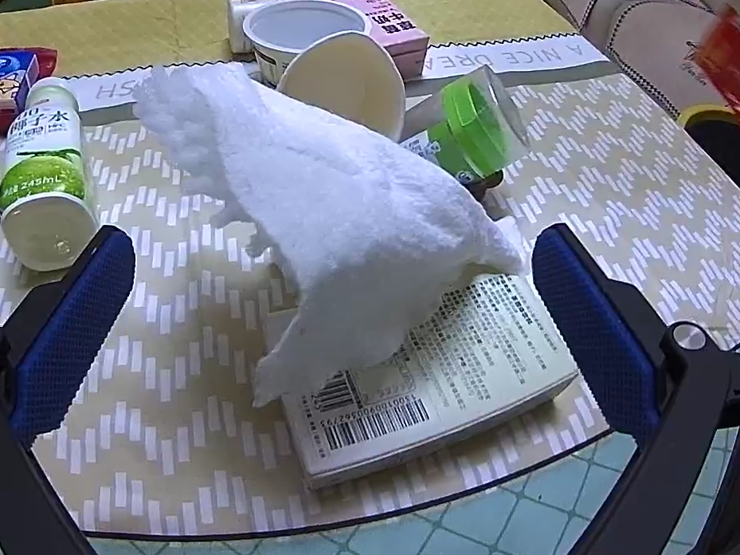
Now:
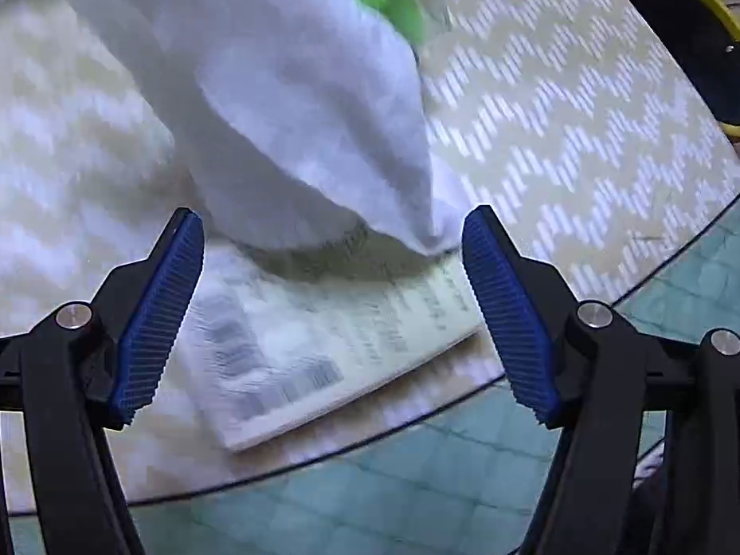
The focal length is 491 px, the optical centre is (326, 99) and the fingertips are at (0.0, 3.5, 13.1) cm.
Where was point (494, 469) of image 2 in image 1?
[566, 534]
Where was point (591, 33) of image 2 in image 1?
[655, 164]
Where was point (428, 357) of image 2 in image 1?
[510, 410]
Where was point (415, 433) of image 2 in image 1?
[492, 493]
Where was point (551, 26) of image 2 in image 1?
[619, 160]
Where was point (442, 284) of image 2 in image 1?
[523, 345]
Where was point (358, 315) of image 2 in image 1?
[446, 364]
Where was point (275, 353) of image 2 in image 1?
[367, 391]
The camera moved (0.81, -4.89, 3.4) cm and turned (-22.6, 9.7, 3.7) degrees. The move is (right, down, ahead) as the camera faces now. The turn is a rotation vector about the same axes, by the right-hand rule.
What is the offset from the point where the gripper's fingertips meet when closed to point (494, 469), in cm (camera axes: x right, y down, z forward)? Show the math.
In image 1: (566, 534)
Lens distortion: too large to triangulate
Estimated depth ≈ 15.3 cm
Right of the camera ≈ 7.0 cm
Down from the camera ≈ 15.5 cm
Offset = (right, down, depth) - fingertips = (7.0, 15.5, 15.3) - (0.0, 3.5, 13.1) = (7.0, 12.0, 2.2) cm
Between the fingers? no
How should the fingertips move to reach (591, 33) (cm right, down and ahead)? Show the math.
In image 1: (655, 164)
Lens distortion: too large to triangulate
Estimated depth ≈ 30.3 cm
Right of the camera ≈ 18.4 cm
Down from the camera ≈ -4.6 cm
Offset = (right, down, depth) - fingertips = (18.4, -4.6, 30.3) - (0.0, 3.5, 13.1) = (18.4, -8.1, 17.2) cm
Between the fingers? no
